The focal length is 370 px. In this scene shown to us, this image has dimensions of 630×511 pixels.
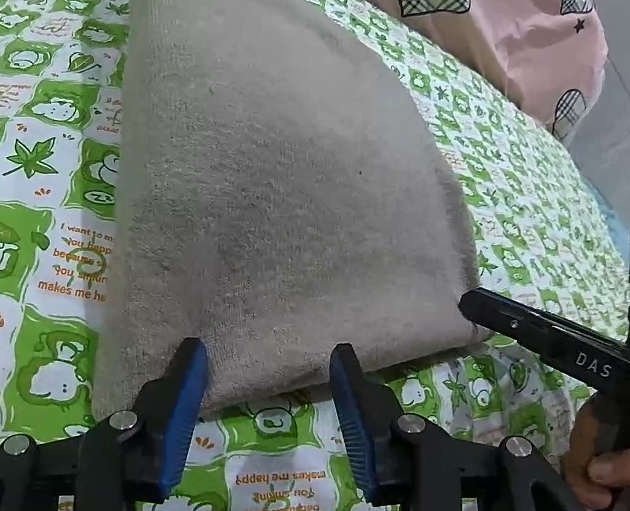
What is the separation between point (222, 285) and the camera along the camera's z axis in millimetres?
127

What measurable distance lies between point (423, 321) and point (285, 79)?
139 millimetres

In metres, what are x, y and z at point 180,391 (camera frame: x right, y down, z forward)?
(-0.033, 0.034, 0.085)

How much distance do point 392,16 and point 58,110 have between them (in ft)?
2.006

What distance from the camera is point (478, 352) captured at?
0.236 meters

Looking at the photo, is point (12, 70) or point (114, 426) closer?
point (114, 426)

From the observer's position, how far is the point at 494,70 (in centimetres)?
66.1

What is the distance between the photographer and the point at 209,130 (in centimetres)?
13.6

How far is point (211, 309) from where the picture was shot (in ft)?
0.401

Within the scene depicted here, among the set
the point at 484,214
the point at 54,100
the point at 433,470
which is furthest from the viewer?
the point at 484,214

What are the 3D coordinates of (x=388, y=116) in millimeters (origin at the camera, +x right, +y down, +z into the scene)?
(48, -88, 224)

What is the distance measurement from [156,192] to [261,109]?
0.062 metres

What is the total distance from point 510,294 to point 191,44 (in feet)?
0.977

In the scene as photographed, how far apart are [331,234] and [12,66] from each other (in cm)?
21.8

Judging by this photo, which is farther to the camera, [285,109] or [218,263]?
[285,109]

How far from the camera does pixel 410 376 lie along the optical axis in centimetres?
19.1

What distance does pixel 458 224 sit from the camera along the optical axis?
0.740 ft

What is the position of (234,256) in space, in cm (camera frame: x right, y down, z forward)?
(-2.9, 0.0, 13.1)

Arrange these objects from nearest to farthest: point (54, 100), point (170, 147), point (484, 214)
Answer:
point (170, 147) → point (54, 100) → point (484, 214)

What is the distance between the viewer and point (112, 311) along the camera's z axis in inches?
4.25

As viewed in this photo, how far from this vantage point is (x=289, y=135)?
156 mm

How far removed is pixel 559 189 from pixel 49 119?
0.729m

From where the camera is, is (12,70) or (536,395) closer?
(12,70)
